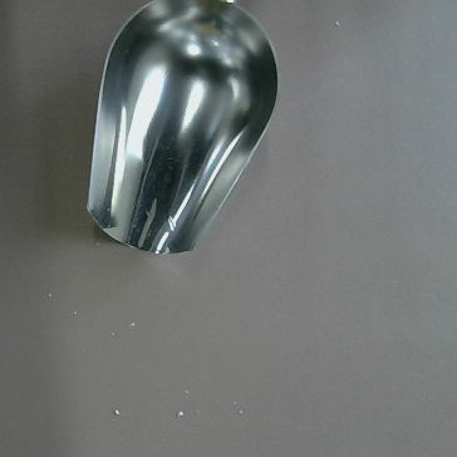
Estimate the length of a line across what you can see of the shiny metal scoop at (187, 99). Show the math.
True span ≈ 9.6 cm
Edges: (100, 89), (272, 110)
Span in the image = √((272 − 100)² + (110 − 89)²) = 173 px
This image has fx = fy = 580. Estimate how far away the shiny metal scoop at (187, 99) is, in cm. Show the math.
Distance from the camera = focal length × true span ÷ span in the image = 580 × 9.6 ÷ 173 = 32.2 cm
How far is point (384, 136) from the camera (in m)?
0.361
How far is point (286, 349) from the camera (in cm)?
36.1
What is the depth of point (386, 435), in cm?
36.5
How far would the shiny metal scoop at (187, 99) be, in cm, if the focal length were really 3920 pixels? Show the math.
Distance from the camera = focal length × true span ÷ span in the image = 3920 × 9.6 ÷ 173 = 217.5 cm
